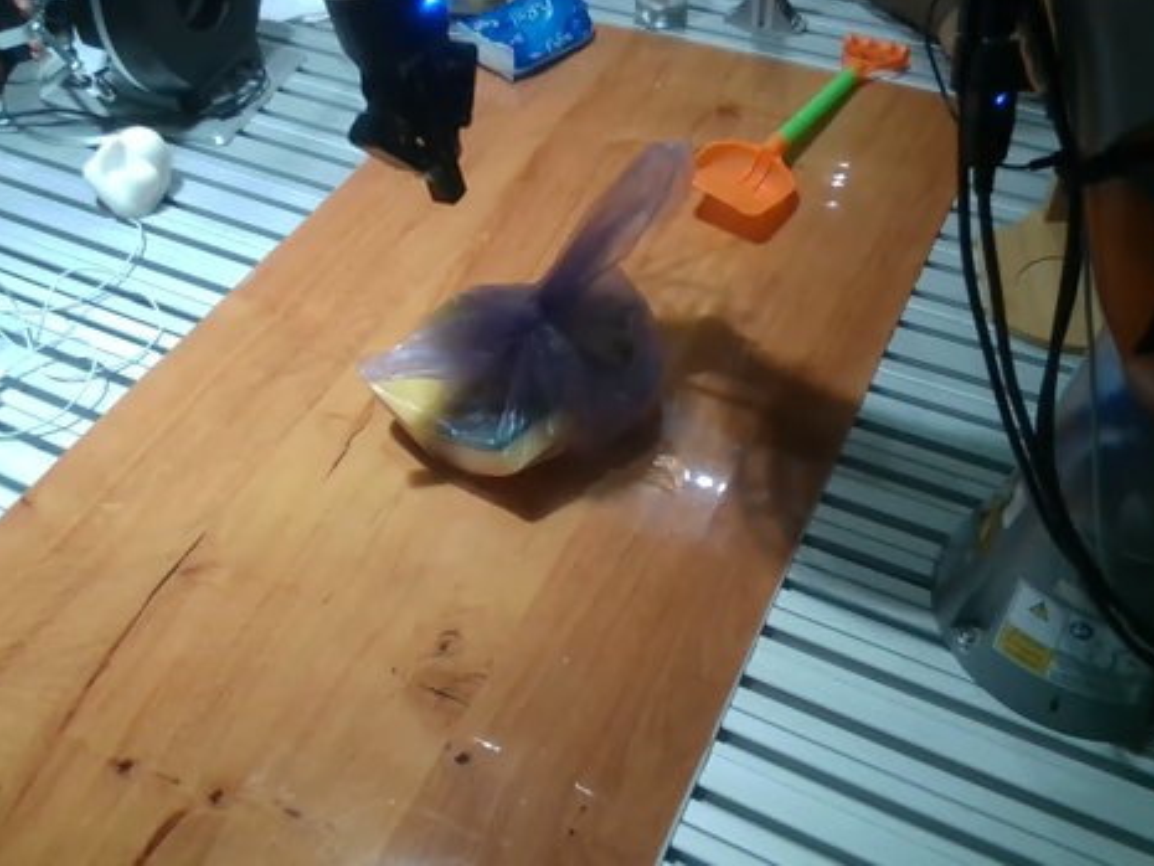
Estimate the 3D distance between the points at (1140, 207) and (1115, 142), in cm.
3.0
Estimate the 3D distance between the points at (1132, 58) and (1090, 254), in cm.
8.8
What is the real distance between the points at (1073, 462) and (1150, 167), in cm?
24.0
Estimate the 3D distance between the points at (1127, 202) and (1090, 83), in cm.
5.5
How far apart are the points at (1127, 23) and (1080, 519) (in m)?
0.306
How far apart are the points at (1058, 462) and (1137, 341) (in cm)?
18.6
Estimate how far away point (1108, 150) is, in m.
0.501
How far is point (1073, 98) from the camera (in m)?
0.514
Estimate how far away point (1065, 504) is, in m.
0.681
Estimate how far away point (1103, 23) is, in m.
0.484
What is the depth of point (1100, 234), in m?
0.515
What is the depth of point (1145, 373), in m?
0.520
